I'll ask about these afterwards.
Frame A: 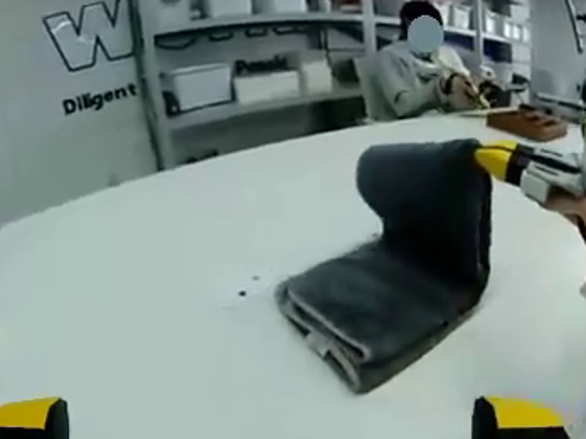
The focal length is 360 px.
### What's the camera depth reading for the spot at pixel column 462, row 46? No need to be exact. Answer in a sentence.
The depth is 3.3 meters.

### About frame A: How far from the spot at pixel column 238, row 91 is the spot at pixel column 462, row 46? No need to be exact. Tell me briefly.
Close to 2.7 meters.

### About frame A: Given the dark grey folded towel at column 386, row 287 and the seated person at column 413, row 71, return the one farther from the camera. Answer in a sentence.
I think the seated person.

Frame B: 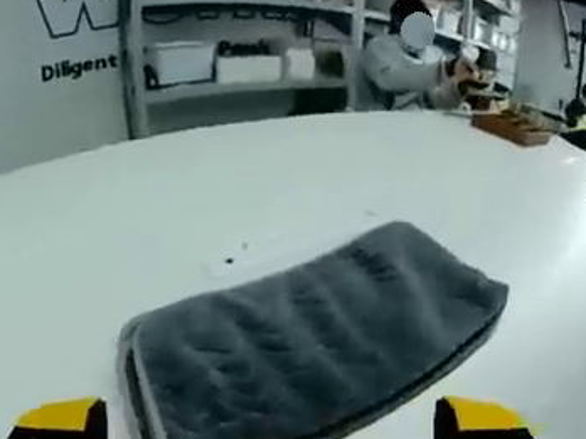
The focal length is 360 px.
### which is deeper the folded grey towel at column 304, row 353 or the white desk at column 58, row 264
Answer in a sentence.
My answer is the white desk.

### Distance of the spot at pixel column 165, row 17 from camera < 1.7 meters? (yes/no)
no

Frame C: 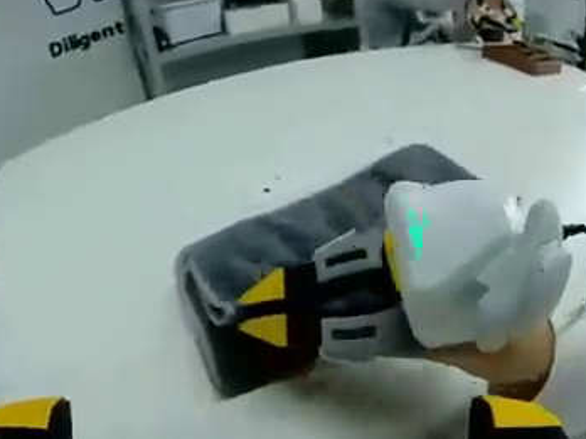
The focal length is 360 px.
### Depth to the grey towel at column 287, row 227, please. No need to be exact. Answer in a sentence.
I'd say 0.3 meters.

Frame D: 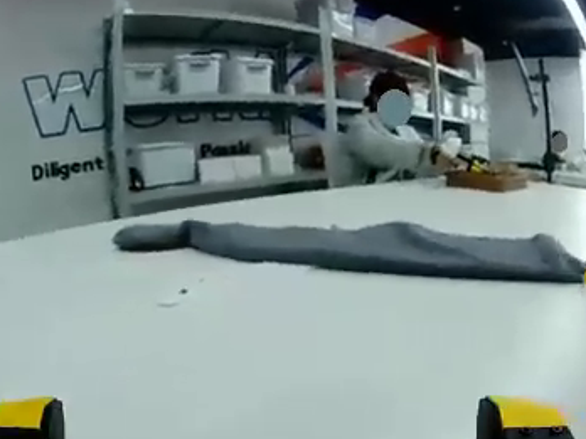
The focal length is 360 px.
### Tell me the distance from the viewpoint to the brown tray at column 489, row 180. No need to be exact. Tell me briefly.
1.2 meters.

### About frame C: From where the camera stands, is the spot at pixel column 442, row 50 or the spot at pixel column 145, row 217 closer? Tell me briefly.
The spot at pixel column 145, row 217, it seems.

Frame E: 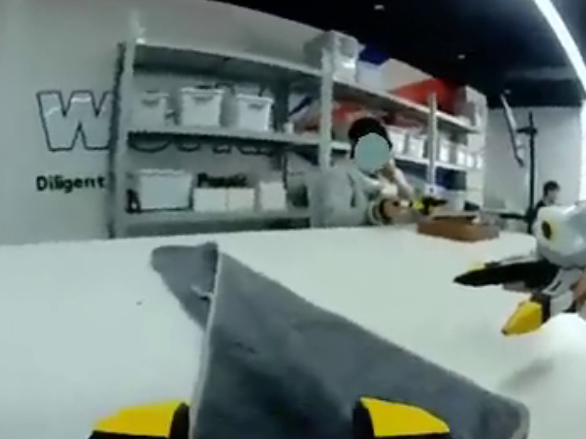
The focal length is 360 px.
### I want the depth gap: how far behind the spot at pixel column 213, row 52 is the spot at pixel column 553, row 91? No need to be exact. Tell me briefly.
2.2 meters farther.

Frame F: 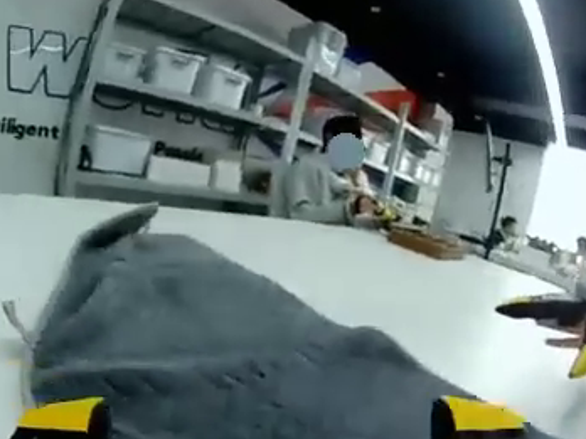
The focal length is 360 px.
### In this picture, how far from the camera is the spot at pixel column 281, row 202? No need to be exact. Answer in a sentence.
It's roughly 1.8 meters from the lens.

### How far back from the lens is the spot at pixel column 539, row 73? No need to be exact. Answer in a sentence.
I'd estimate 3.2 meters.

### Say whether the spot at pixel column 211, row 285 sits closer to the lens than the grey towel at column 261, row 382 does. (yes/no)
no

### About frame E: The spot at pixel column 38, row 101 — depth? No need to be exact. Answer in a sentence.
It's roughly 2.0 meters from the lens.

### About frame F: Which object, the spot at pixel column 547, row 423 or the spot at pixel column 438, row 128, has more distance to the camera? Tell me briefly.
Farther: the spot at pixel column 438, row 128

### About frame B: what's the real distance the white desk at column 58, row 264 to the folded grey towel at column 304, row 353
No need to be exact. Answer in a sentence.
My estimate is 0.3 meters.

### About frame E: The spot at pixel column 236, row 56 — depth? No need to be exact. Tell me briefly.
2.3 meters.

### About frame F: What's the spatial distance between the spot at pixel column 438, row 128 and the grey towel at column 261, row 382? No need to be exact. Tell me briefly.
approx 5.1 meters

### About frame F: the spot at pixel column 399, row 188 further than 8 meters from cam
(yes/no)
no

